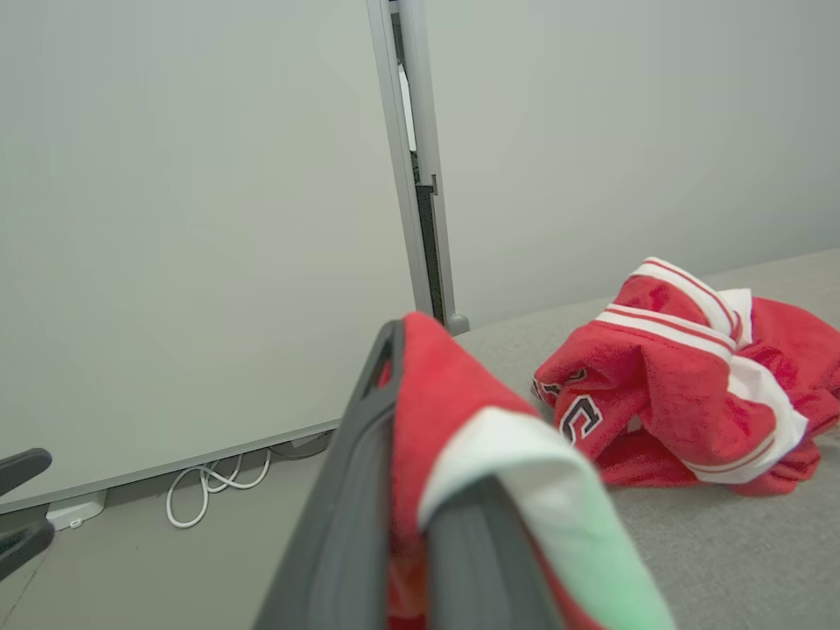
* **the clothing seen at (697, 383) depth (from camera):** 216 mm
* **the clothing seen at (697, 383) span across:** 158 mm
